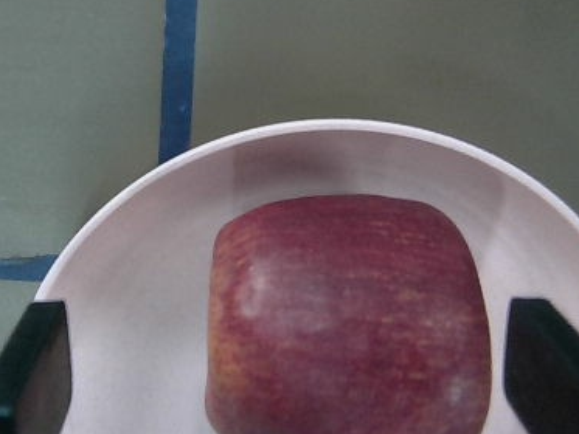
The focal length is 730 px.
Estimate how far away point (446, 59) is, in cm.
22.4
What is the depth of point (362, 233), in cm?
17.6
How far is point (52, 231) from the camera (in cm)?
23.9
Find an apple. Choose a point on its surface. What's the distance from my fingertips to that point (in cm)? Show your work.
Where the fingertips would meet: at (285, 323), depth ≈ 15.9 cm
Apple: at (350, 366), depth ≈ 16.1 cm
Ahead = object depth − fingertip depth = 16.1 − 15.9 = 0.2 cm
Right of the fingertips ≈ 1.4 cm
Down from the fingertips ≈ 1.0 cm
Distance = √(ahead² + right² + down²) = √(0.2² + 1.4² + 1.0²) = 1.7 cm
